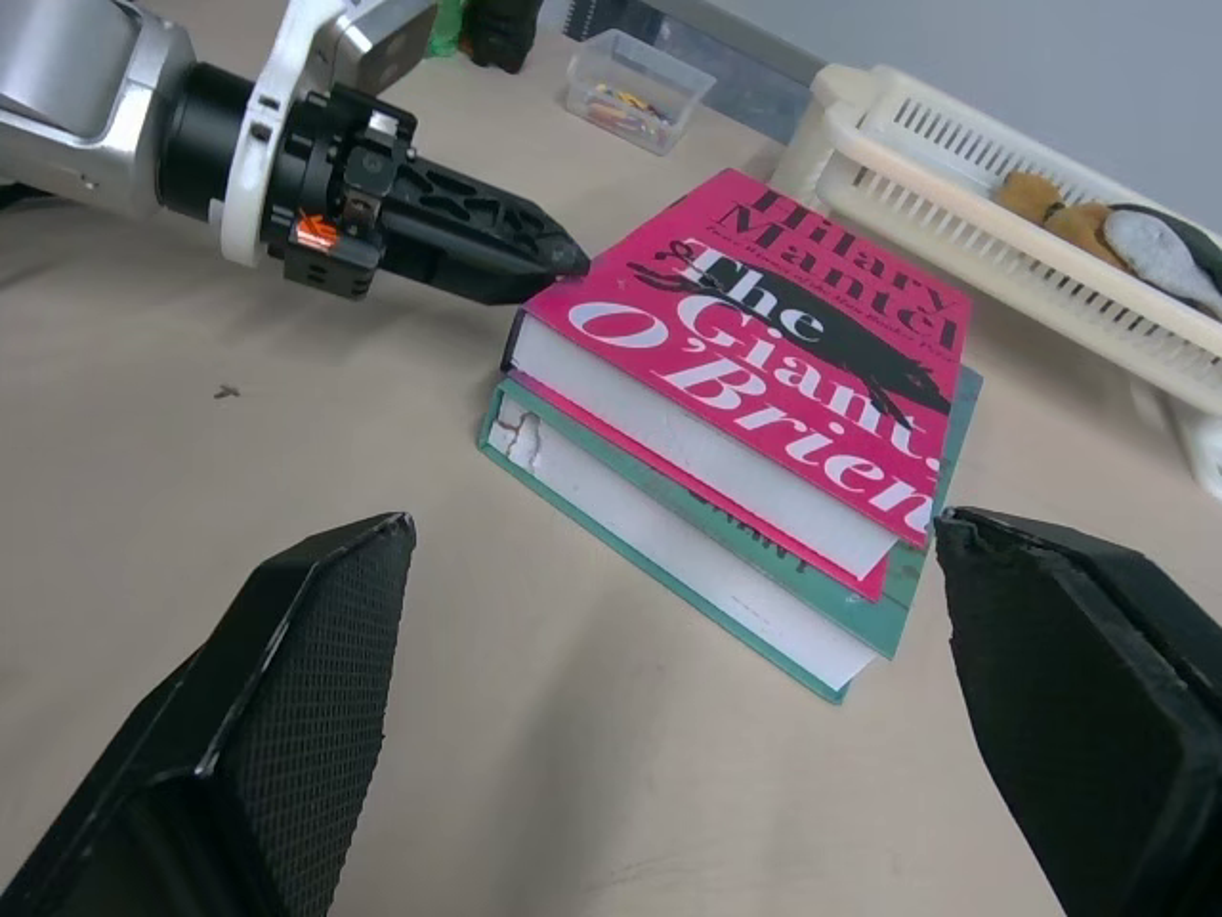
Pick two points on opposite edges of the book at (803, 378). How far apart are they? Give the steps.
Physical size ~ 15.2 cm
Edge pixels: (599, 258), (938, 458)
Size in the image = sqrt((938 - 599)**2 + (458 - 258)**2) = 394 px
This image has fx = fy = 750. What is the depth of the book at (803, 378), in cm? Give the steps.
Distance = focal length * physical size / size in the image = 750 * 15.2 / 394 = 28.9 cm
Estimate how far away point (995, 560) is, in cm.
8.4
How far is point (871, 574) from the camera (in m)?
0.262
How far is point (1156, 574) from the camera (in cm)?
7.0
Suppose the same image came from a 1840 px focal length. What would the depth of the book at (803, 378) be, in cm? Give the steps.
Distance = focal length * physical size / size in the image = 1840 * 15.2 / 394 = 71.0 cm
